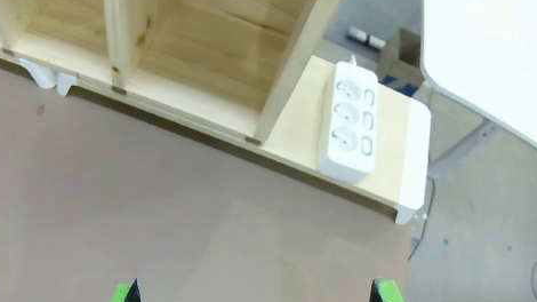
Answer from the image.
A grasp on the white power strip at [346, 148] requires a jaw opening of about 7.6 centimeters.
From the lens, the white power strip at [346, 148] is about 52.3 centimeters away.
